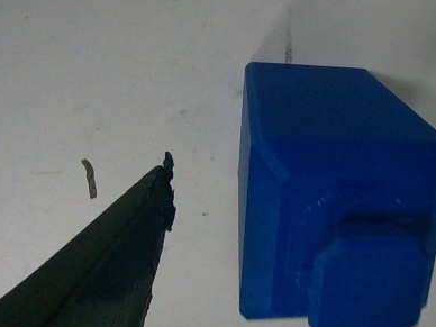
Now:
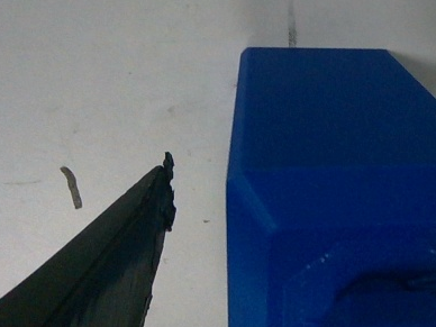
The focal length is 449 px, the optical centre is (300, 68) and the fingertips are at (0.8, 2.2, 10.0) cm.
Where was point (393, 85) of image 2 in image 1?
[372, 95]
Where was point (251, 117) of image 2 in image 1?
[263, 104]
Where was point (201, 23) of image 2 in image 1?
[214, 40]
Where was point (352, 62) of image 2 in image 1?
[338, 75]
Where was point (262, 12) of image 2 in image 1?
[264, 34]
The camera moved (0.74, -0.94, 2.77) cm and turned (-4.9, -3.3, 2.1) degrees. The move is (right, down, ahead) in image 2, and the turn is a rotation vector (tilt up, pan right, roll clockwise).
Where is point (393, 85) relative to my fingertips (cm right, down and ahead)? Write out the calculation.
Match in image 1: (372, 95)
Lens distortion: small
Without the rotation = (372, 95) rotated by (4.9, 3.3, -2.1) degrees = (399, 53)
Disparity in y = 53 - 85 = -32 px
Pixels from centre = 53 - 68 = -15 px
Depth = (focal length * move down - pixels from centre * move ahead) / disparity = (449 * (-0.94) - (-15) * 2.77) / (-32) = (-422.06 - (-41.55)) / (-32) = -380.51 / (-32) = 11.9 cm
Right of the camera = (x - centre x) * depth / focal length = (393 - 300) * 11.9 / 449 = 2.5 cm
Down from the camera = (y - centre y) * depth / focal length = (85 - 68) * 11.9 / 449 = 0.5 cm
Offset = (right, down, depth) - fingertips = (2.5, 0.5, 11.9) - (0.8, 2.2, 10.0) = (1.7, -1.7, 1.9) cm
Would closing now pinch that exact spot? no
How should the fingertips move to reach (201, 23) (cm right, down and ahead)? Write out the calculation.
Match in image 1: (214, 40)
Lens distortion: small
Without the rotation = (214, 40) rotated by (4.9, 3.3, -2.1) degrees = (238, 4)
Disparity in x = 238 - 201 = 37 px
Pixels from centre = 238 - 300 = -62 px
Depth = (focal length * move right - pixels from centre * move ahead) / disparity = (449 * 0.74 - (-62) * 2.77) / 37 = (332.26 - (-171.74)) / 37 = 504 / 37 = 13.6 cm
Right of the camera = (x - centre x) * depth / focal length = (201 - 300) * 13.6 / 449 = -3.0 cm
Down from the camera = (y - centre y) * depth / focal length = (23 - 68) * 13.6 / 449 = -1.4 cm
Offset = (right, down, depth) - fingertips = (-3.0, -1.4, 13.6) - (0.8, 2.2, 10.0) = (-3.8, -3.6, 3.6) cm
Would closing now pinch that exact spot? no
